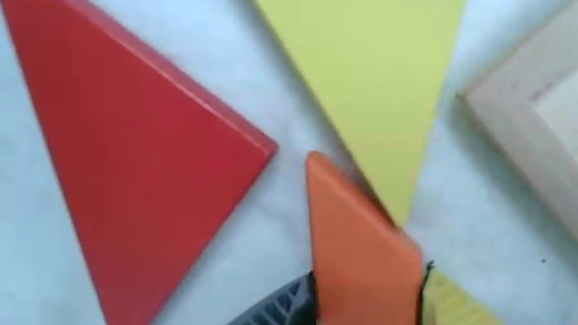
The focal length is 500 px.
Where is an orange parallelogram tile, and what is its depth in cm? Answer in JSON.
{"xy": [368, 267], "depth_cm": 11.1}
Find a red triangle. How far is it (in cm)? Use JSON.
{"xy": [154, 160], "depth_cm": 10.5}
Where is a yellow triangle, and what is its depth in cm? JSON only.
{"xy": [364, 10], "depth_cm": 9.3}
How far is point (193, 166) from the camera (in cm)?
10.5
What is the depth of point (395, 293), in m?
0.111
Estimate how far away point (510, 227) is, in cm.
11.5
